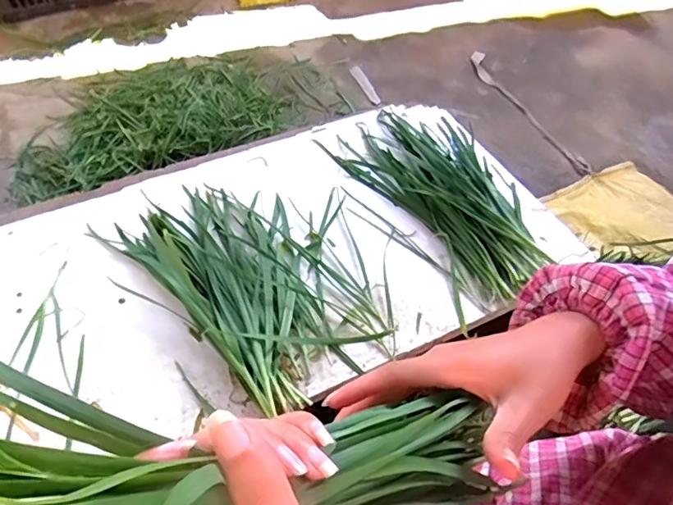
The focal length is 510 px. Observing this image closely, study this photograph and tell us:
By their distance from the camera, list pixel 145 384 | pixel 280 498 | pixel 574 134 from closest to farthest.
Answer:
pixel 280 498, pixel 145 384, pixel 574 134

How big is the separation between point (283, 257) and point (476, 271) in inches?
8.96

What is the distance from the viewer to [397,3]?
1533 mm

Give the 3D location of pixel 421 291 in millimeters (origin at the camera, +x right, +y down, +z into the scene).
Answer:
(98, 45, 591)

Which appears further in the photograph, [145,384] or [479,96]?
[479,96]

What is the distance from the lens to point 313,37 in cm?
142.0

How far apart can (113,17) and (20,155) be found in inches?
21.63

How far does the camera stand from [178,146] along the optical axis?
102.4 cm

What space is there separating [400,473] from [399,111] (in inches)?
26.14

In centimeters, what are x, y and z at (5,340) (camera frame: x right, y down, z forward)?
(-34.5, 9.2, 53.3)

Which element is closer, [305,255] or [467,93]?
[305,255]

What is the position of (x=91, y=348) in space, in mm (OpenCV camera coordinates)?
(-257, 101, 536)

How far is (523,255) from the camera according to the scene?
1.910 ft

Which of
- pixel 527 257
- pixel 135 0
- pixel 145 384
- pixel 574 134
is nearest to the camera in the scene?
pixel 145 384

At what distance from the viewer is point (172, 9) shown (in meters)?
1.42

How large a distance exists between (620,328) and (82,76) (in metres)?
1.35

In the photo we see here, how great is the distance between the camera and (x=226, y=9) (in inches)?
57.74

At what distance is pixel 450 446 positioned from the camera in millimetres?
247

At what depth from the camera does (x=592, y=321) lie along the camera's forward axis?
28.2cm

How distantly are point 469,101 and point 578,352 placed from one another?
1.08 meters

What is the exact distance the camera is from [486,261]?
0.60 meters

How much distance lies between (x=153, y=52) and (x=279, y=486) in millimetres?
1391

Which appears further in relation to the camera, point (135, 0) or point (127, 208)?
point (135, 0)
